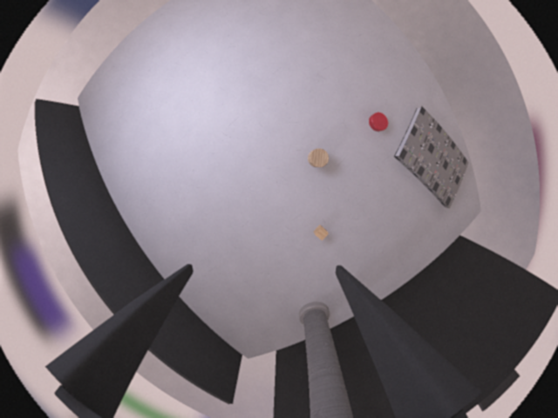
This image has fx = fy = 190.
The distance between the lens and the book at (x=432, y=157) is 37.9 centimeters.
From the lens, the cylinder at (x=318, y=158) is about 37.9 centimeters away.
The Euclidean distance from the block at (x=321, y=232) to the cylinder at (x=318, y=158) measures 16.5 centimeters.
